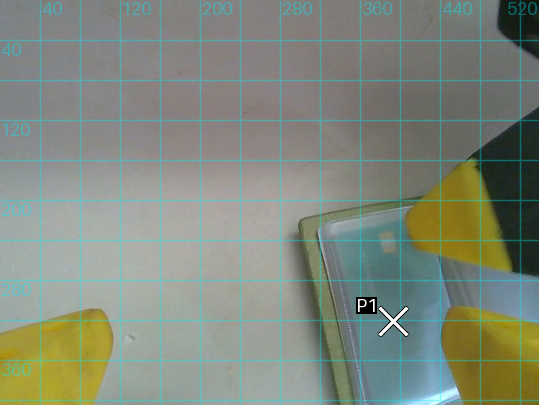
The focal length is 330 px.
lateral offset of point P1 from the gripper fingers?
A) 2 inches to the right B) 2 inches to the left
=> A) 2 inches to the right
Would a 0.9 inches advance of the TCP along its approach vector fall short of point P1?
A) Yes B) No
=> A) Yes
